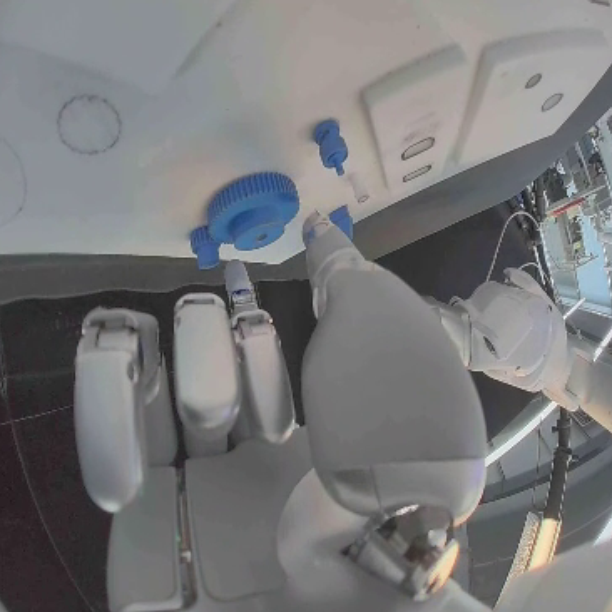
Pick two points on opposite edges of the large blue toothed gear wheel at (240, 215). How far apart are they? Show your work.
Physical size ≈ 5.7 cm
Edges: (208, 223), (297, 201)
Size in pixels = √((297 - 208)² + (223 - 201)²) = 92 px
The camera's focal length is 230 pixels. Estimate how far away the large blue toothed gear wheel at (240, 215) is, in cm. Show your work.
Depth = focal length · physical size / size in pixels = 230 · 5.7 / 92 = 14.2 cm
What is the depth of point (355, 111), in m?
0.098
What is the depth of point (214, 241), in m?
0.149
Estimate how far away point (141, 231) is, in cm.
12.3
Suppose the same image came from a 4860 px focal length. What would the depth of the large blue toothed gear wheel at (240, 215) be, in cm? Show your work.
Depth = focal length · physical size / size in pixels = 4860 · 5.7 / 92 = 301.1 cm
